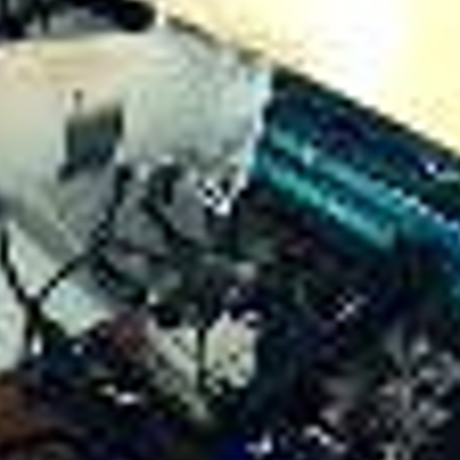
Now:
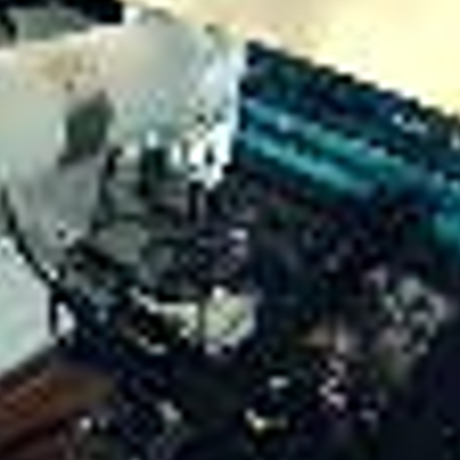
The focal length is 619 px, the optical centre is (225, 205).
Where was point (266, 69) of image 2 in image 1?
[292, 95]
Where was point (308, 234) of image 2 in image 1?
[318, 277]
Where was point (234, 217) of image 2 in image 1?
[244, 248]
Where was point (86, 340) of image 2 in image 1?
[51, 384]
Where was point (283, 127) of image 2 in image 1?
[304, 159]
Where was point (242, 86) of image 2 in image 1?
[264, 111]
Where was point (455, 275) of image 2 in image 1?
out of view
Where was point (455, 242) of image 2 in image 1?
out of view
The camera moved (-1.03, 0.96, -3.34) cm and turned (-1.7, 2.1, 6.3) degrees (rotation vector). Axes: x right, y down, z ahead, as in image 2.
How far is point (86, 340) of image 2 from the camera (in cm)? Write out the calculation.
Match in image 1: (51, 384)
Lens distortion: too large to triangulate
Depth by eye ~ 30.4 cm
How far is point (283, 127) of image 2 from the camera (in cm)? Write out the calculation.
Match in image 1: (304, 159)
Lens distortion: small
Without the rotation = (304, 159) rotated by (1.7, -2.1, -6.3) degrees = (275, 134)
Disparity in x = 275 - 283 = -8 px, too small to triangulate
Depth by eye ~ 50.2 cm
